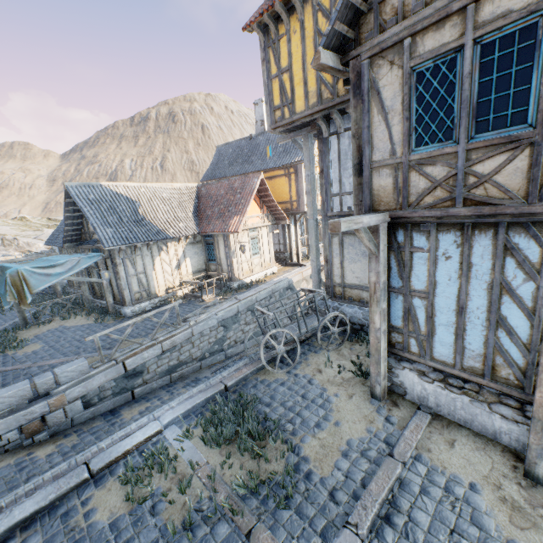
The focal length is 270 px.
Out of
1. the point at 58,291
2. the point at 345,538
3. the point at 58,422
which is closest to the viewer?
the point at 345,538

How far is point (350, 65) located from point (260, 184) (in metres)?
11.1

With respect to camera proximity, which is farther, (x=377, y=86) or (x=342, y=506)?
(x=377, y=86)

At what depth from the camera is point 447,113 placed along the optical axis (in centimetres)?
423

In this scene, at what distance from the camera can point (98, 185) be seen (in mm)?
13688

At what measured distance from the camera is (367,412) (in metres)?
5.78

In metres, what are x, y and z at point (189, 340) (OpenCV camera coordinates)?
(-3.33, 2.82, 11.05)

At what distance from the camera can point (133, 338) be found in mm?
10531

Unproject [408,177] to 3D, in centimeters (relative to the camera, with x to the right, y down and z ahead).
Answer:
(246, -168, 488)

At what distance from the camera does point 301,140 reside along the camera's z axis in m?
18.0

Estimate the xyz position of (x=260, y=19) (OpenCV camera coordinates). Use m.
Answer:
(-0.32, -7.52, 8.09)

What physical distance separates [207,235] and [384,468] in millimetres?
14104

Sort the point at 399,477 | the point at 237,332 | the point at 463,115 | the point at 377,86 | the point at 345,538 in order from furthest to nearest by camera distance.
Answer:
the point at 237,332, the point at 377,86, the point at 399,477, the point at 463,115, the point at 345,538

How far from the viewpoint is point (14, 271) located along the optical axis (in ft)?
33.6

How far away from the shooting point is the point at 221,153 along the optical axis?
2277 cm

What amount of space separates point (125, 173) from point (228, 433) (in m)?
85.7

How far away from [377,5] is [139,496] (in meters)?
9.06

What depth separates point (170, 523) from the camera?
3838 millimetres

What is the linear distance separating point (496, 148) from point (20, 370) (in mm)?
13612

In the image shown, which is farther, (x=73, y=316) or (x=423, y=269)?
(x=73, y=316)

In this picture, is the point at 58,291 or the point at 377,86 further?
the point at 58,291

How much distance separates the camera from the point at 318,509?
159 inches

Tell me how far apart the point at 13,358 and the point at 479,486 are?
45.6 ft
